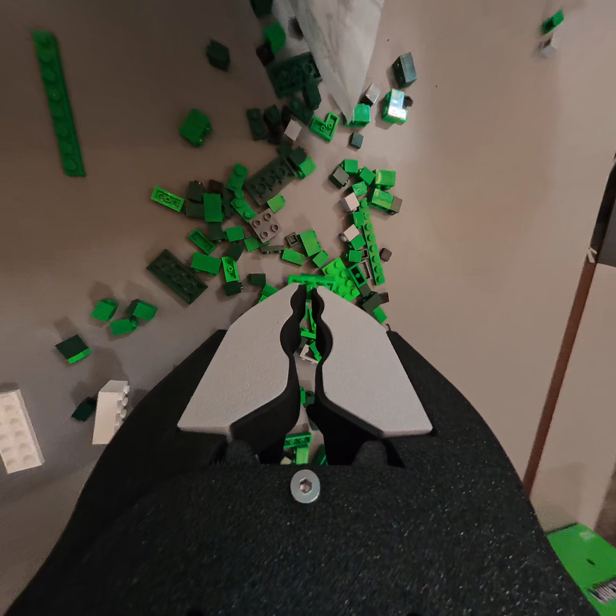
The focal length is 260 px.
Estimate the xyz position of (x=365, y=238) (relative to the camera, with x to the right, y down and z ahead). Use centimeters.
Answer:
(4.2, -5.1, 19.0)

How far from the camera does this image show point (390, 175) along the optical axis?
0.182m

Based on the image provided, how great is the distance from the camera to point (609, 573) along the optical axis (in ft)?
0.942

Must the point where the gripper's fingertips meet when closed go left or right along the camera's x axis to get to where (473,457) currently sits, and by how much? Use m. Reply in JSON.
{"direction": "right", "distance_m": 0.037}

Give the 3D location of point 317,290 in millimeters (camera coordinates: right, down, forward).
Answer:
(4, -8, 119)

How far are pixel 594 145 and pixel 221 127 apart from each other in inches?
13.20

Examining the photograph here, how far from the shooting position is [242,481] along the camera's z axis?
5.0 centimetres

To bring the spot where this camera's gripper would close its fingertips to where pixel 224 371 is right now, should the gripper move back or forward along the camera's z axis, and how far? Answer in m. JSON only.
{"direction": "back", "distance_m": 0.065}

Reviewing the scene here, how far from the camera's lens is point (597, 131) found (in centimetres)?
24.1

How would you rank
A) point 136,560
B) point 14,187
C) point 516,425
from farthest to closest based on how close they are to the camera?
point 516,425, point 14,187, point 136,560

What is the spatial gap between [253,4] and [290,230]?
0.406ft

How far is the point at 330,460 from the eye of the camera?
0.210 meters

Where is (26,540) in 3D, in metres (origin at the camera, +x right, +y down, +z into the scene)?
(-0.175, 0.145, 0.161)

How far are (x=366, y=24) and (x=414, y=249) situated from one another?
0.144m

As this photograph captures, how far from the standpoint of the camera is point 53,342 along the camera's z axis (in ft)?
0.487

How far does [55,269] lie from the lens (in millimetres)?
143

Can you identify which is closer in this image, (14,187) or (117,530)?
(117,530)

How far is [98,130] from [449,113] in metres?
0.233

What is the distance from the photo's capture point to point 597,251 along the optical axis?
10.75 inches

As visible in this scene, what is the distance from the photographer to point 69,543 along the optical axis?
4.5 cm

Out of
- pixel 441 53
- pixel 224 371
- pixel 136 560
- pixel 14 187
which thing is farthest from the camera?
pixel 441 53

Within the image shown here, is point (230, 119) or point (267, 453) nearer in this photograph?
point (230, 119)

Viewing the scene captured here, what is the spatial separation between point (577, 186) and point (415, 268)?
7.56 inches

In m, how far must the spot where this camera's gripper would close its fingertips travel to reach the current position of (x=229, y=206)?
0.072

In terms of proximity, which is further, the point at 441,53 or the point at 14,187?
the point at 441,53

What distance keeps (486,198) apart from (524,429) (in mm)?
251

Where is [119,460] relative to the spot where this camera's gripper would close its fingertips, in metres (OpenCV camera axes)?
(-0.042, 0.043, -0.087)
